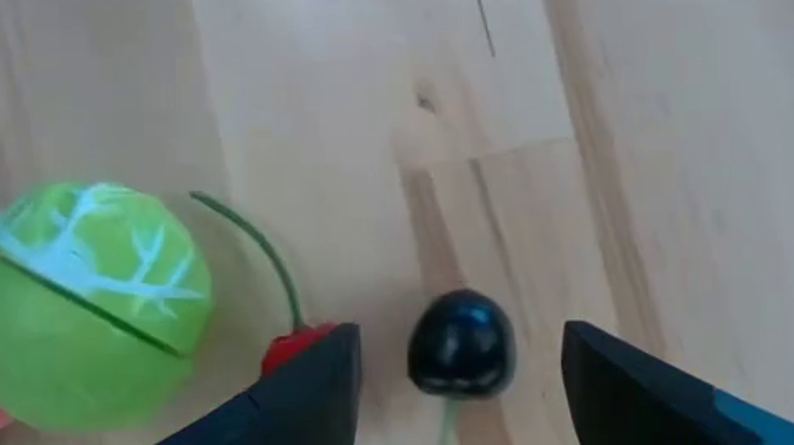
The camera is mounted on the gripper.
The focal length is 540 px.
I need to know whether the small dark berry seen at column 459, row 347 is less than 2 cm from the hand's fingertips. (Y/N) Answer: Y
